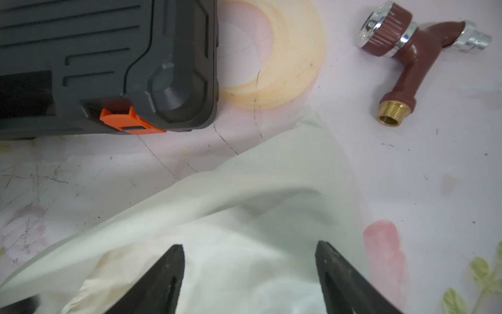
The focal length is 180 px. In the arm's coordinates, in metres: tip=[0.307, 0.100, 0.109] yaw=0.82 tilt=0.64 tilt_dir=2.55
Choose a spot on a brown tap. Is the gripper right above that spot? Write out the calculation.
Brown tap: at (391, 36)
Where the gripper would land: (260, 219)
Offset right in the image ≈ 0.124 m
Offset up in the image ≈ 0.159 m
Image right, in the arm's axes = (cos(yaw), sin(yaw)) = (cos(0.82), sin(0.82)) = (0.682, 0.731)
Image up, in the arm's axes = (-sin(yaw), cos(yaw)) = (-0.731, 0.682)
Move = offset right × image right + offset up × image up = 0.124 × (0.682, 0.731) + 0.159 × (-0.731, 0.682) = (-0.032, 0.199) m
New position = tip + move = (0.307, 0.100) + (-0.032, 0.199) = (0.275, 0.299) m
Distance to move = √((-0.032)² + 0.199²) = 0.202 m
Lined up (within 0.02 m)? 0.202 ≥ 0.02, so no
